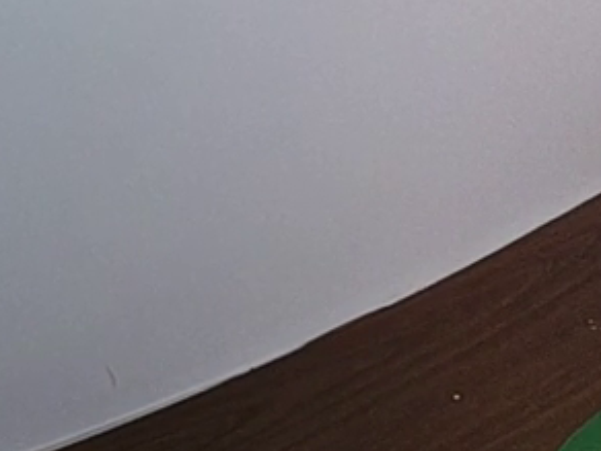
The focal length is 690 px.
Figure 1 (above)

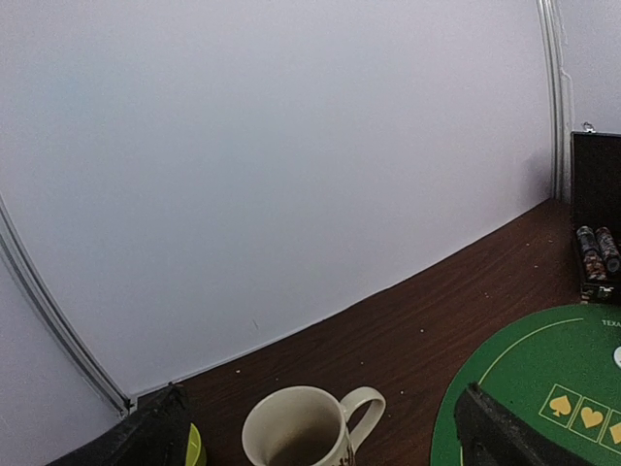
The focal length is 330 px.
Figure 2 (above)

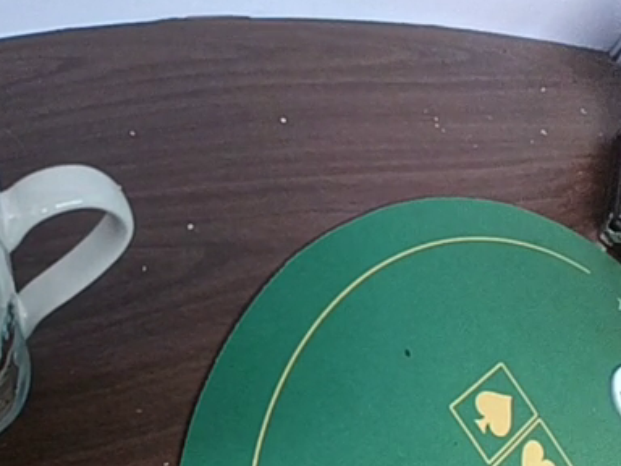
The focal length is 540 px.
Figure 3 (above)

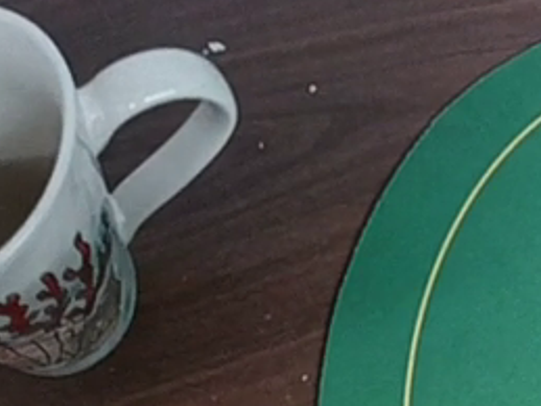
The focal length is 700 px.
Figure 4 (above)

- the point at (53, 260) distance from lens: 185mm
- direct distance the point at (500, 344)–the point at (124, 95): 189mm
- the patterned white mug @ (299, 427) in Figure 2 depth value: 297mm
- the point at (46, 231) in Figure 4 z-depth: 172mm
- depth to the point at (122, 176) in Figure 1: 497mm
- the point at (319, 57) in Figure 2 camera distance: 439mm
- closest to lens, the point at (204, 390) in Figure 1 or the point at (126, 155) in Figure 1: the point at (126, 155) in Figure 1
